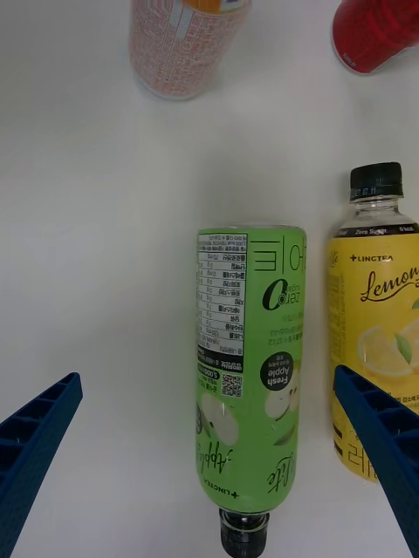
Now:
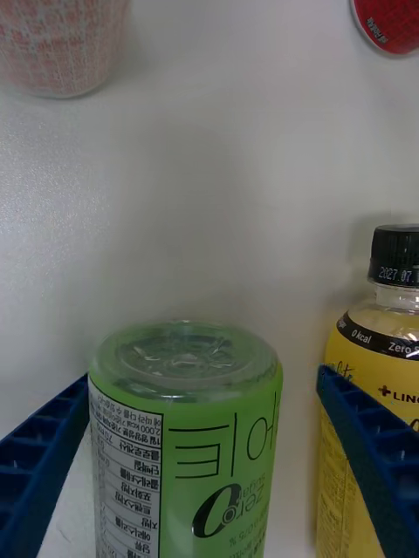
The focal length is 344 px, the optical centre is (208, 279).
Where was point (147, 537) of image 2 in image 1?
[238, 311]
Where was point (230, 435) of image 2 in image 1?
[281, 248]
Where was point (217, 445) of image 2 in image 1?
[274, 252]
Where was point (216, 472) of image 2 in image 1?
[274, 269]
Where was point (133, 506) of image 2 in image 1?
[230, 293]
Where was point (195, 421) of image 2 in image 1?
[263, 237]
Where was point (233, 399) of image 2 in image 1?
[281, 228]
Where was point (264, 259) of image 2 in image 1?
[288, 197]
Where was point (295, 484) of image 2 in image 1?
[318, 368]
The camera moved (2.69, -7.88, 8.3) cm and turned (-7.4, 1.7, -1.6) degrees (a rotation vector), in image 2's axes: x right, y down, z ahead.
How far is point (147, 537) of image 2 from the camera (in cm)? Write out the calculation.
Match in image 1: (238, 311)
Lens distortion: too large to triangulate
Estimated depth: about 9.5 cm
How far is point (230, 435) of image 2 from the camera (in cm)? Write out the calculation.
Match in image 1: (281, 248)
Lens distortion: small
With the camera's turn undone = (281, 248) rotated by (7.4, -1.7, 1.6) degrees = (273, 205)
Parallax in y = 205 - 435 = -230 px
Pixels from centre = 205 - 279 = -74 px
Depth = (focal length * move down - pixels from centre * move ahead) / parallax = (344 * (-7.88) - (-74) * 8.3) / (-230) = (-2710.72 - (-614.2)) / (-230) = -2096.52 / (-230) = 9.1 cm
